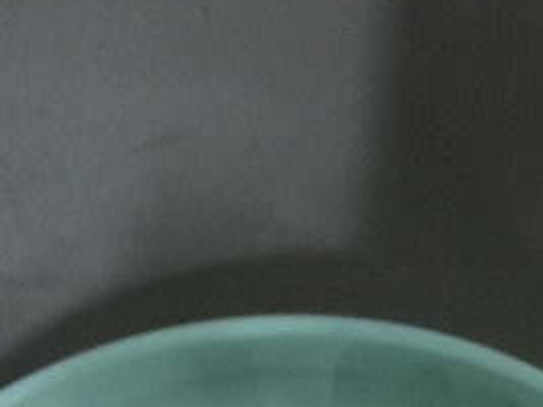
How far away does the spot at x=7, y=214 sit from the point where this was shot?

18.3 cm

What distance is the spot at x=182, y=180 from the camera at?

18.2 cm

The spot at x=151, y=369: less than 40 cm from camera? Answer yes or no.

yes

